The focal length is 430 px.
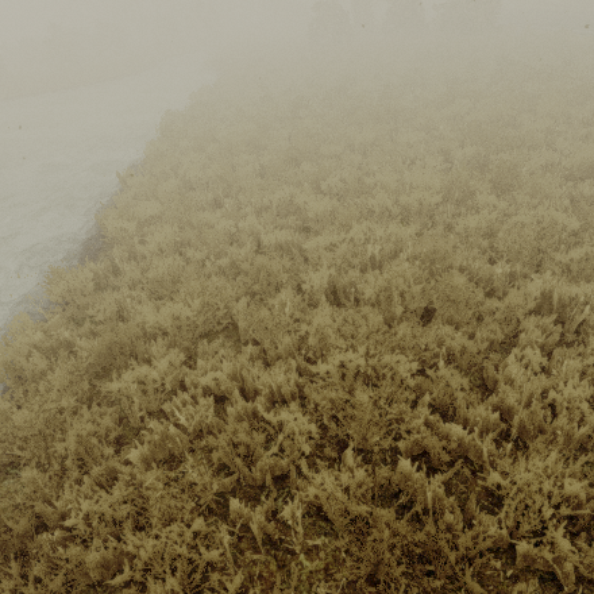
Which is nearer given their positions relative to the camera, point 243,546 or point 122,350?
point 243,546

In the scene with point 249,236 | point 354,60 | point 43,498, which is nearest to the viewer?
point 43,498

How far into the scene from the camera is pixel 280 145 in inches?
450

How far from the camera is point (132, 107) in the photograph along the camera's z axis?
66.6 ft

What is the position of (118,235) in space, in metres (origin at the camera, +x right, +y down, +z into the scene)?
(-2.99, -1.01, 7.18)

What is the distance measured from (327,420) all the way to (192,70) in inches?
1175

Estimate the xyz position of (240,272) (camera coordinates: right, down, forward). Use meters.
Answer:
(-0.83, -0.36, 6.39)

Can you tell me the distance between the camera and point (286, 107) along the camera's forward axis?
13618mm

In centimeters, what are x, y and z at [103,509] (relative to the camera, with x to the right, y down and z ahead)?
(-146, 160, 317)

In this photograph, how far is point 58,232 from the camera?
8.74 m

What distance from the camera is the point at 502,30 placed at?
84.7 feet

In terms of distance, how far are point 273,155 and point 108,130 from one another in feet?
32.6

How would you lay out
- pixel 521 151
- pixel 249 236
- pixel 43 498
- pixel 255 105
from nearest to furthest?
1. pixel 43 498
2. pixel 249 236
3. pixel 521 151
4. pixel 255 105

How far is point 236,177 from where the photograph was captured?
354 inches

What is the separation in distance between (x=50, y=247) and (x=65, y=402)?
5346 mm

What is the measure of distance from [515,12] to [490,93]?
30260 millimetres

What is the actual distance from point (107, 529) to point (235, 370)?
1.85 metres

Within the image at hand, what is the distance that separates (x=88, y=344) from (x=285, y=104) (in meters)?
11.7

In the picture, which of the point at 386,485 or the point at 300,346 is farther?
the point at 300,346

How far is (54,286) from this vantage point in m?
5.68

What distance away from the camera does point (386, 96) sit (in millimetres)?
14422

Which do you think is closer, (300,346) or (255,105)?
(300,346)
